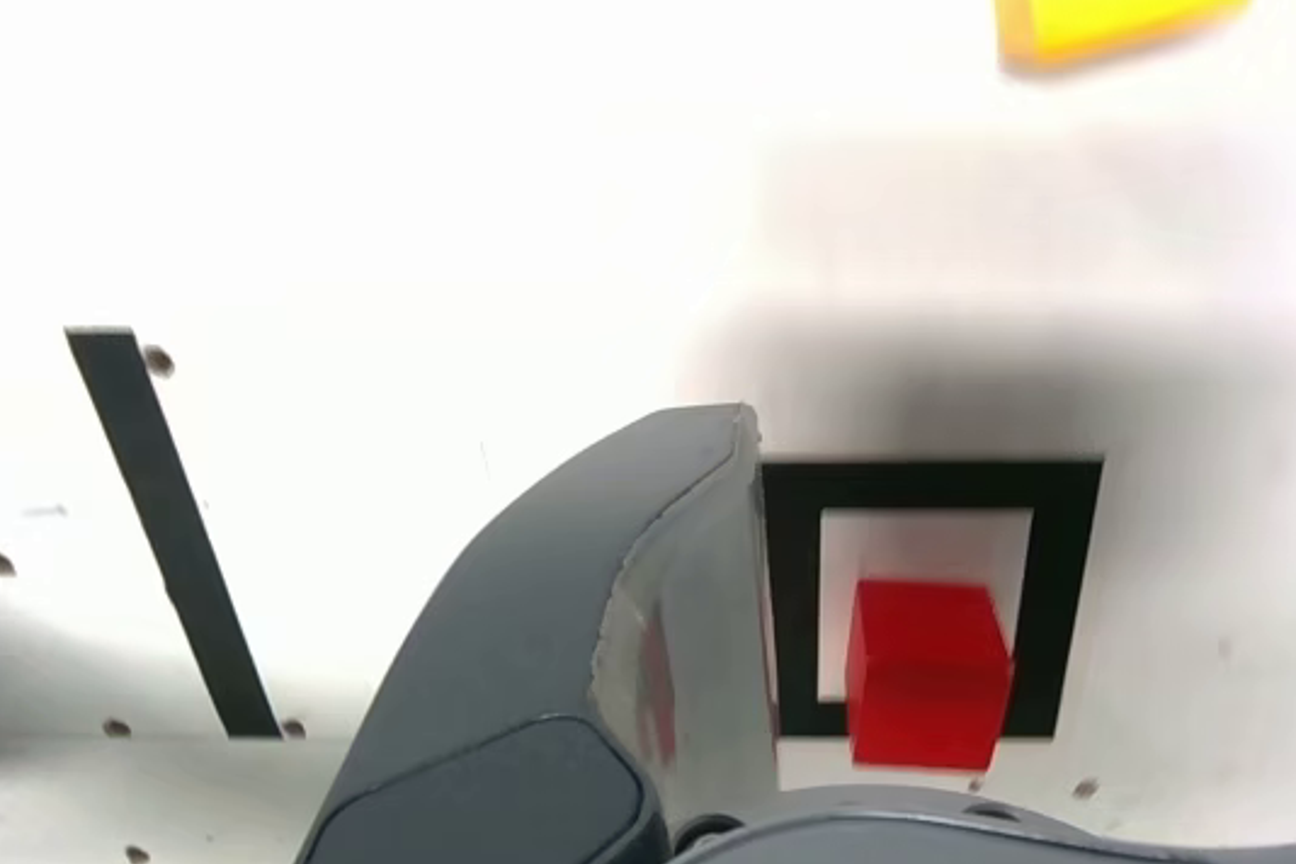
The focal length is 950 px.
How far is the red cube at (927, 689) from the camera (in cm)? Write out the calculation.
True size ≈ 5.3 cm
Edge pixels: (923, 765), (934, 583)
Size in pixels = √((934 - 923)² + (765 - 583)²) = 182 px
Depth = focal length × true size / size in pixels = 950 × 5.3 / 182 = 27.7 cm
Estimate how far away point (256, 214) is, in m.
0.243
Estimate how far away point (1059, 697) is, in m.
0.309
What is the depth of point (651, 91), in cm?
22.6
